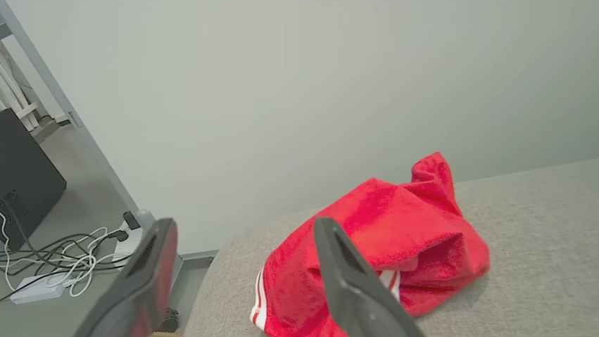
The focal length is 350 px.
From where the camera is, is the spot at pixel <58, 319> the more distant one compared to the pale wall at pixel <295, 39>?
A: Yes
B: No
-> A
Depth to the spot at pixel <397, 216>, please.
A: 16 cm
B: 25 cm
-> B
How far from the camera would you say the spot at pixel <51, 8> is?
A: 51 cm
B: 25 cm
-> A
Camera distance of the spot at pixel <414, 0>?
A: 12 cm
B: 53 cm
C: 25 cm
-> B
